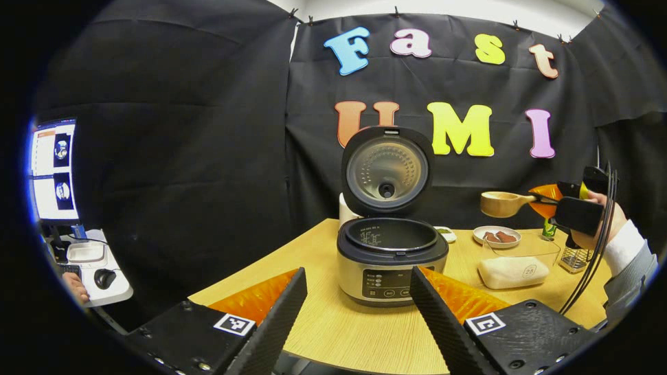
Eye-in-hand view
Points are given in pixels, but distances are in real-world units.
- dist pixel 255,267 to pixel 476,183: 99.0 centimeters
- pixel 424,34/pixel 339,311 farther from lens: pixel 424,34
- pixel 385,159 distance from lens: 47.4 centimeters
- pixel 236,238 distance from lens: 90.6 centimeters
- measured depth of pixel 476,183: 87.5 centimeters
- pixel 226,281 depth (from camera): 41.9 centimeters
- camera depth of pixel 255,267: 51.2 centimeters
